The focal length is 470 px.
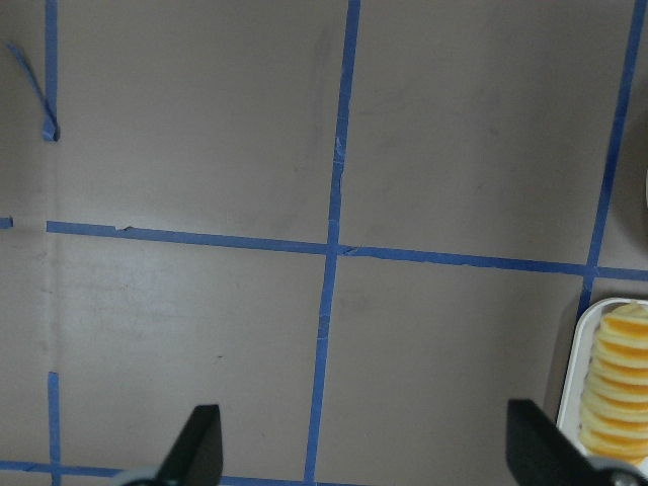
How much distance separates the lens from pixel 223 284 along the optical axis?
0.425m

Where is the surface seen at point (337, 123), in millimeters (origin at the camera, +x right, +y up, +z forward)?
(10, 102, 401)

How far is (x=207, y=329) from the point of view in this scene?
0.433 metres

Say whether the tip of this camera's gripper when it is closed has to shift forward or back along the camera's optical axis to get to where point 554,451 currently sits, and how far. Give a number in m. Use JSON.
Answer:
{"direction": "back", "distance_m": 0.045}

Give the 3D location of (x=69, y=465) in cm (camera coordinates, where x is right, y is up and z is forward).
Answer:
(-25.0, -21.6, 45.6)

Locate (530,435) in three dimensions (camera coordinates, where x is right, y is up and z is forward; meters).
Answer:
(0.056, -0.053, 0.128)

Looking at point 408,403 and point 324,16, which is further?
point 408,403

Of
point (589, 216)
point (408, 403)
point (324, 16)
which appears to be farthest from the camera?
point (408, 403)

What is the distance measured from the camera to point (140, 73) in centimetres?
38.9

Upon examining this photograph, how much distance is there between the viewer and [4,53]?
1.255 ft

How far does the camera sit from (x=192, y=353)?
0.437 m

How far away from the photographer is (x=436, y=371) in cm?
44.7

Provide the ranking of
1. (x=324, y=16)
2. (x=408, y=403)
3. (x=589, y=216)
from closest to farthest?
(x=324, y=16) < (x=589, y=216) < (x=408, y=403)

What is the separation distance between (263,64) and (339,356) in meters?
0.268

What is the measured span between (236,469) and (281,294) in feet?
0.606

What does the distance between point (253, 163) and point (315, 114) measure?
67 millimetres

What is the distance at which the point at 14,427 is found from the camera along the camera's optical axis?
446mm

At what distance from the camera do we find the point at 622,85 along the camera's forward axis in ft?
1.315

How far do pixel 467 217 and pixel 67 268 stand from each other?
0.357 meters

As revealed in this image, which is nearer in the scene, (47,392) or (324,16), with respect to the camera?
(324,16)

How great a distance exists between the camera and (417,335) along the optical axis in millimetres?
440

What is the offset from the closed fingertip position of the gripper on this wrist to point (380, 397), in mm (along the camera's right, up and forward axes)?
(40, -90, 290)

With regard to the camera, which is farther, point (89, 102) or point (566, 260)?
point (566, 260)

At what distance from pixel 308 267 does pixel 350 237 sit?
0.047 m

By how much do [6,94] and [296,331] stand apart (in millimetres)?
317

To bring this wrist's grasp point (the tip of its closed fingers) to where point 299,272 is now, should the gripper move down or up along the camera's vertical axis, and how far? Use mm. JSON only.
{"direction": "up", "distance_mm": 31}

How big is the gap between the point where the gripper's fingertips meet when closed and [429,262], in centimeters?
28.1
